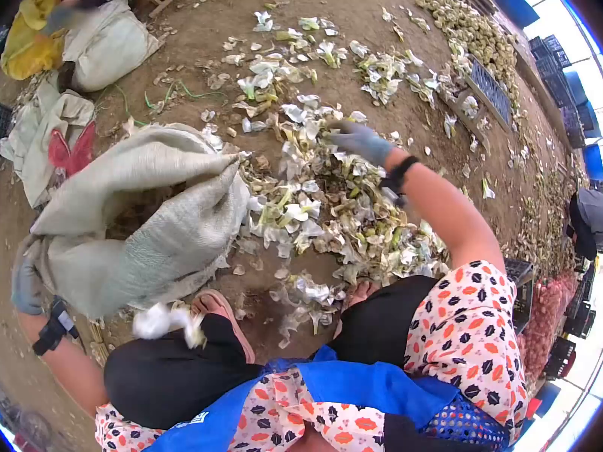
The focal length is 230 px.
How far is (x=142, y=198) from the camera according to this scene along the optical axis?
1.307 ft

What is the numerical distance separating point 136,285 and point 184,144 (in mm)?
270

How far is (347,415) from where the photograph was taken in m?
0.126

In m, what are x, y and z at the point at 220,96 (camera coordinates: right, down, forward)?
(-0.239, -0.391, 0.584)

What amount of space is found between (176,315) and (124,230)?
23.3cm

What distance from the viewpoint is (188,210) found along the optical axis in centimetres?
32.2

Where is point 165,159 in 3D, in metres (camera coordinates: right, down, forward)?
(-0.198, -0.099, 0.289)

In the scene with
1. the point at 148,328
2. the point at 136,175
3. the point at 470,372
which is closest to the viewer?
the point at 470,372

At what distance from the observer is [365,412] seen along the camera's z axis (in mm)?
124

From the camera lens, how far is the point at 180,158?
0.987 feet

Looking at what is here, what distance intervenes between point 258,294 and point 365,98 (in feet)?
2.249

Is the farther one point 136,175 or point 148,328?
point 136,175

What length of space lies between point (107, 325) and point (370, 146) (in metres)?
0.950

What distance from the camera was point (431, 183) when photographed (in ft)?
1.053

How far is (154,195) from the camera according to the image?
1.366 ft

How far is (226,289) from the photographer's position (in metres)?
0.584

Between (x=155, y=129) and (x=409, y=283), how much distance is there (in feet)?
1.734

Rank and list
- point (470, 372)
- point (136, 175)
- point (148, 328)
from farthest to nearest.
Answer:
point (136, 175), point (148, 328), point (470, 372)

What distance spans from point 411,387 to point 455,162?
2.786ft

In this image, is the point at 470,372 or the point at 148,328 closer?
the point at 470,372

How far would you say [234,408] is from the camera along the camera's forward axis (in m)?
0.161

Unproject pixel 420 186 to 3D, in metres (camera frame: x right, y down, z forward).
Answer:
(0.194, -0.064, 0.339)
